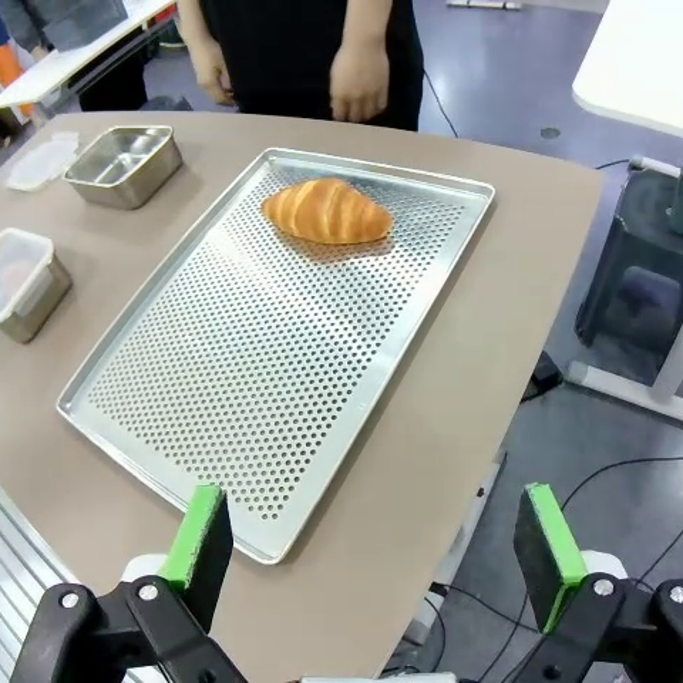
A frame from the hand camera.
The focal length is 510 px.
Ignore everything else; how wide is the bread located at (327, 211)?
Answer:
approx. 0.067 m
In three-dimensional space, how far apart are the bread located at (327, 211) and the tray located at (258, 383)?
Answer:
approx. 0.176 m
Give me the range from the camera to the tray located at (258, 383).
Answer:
approx. 0.436 m
